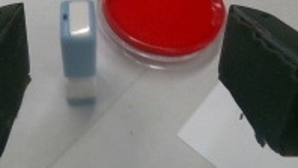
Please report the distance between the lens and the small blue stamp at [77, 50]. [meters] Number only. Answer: 0.147
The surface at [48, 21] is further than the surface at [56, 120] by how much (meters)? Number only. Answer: 0.029
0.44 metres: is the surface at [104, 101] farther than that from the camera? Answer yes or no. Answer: No
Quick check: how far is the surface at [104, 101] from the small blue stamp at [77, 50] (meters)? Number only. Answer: 0.040
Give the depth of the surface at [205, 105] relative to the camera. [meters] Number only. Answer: 0.188
